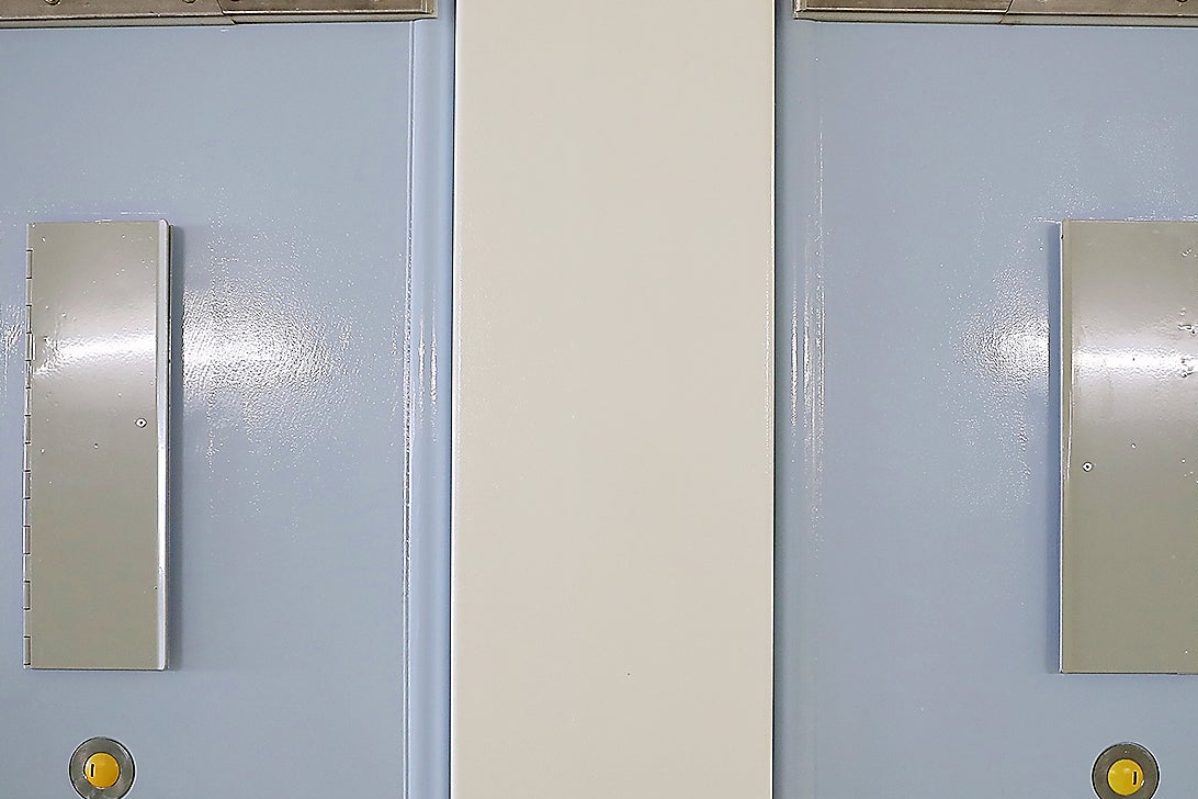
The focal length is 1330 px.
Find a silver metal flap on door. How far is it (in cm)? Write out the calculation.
Pixel: (95, 447)
Endpoints: (91, 667), (100, 226)
Size in the image = √((100 - 91)² + (667 - 226)²) = 441 px
Physical size ≈ 49.4 cm
Depth = focal length · physical size / size in the image = 1330 · 49.4 / 441 = 149.0 cm
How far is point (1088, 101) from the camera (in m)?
1.496
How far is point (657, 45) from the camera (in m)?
1.453
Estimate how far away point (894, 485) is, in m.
1.495
